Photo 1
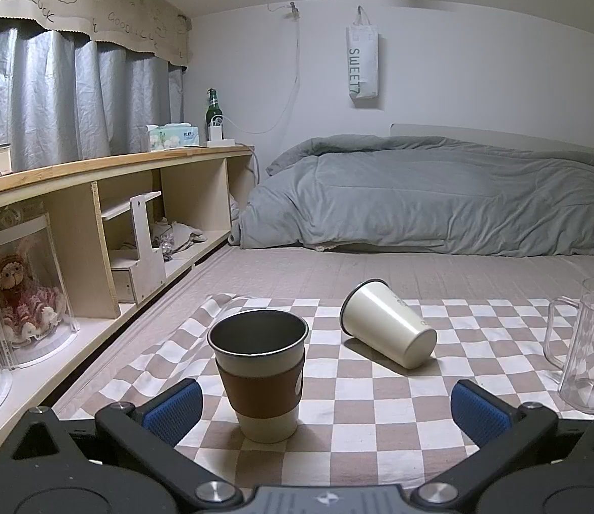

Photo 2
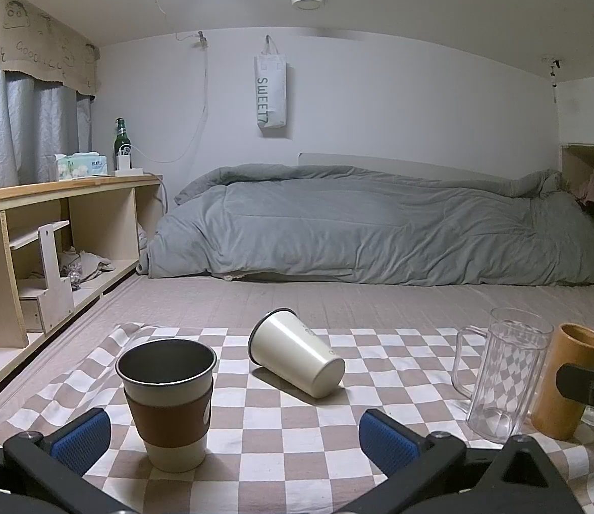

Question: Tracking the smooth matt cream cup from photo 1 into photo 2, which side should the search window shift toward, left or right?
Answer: left

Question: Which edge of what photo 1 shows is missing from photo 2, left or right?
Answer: left

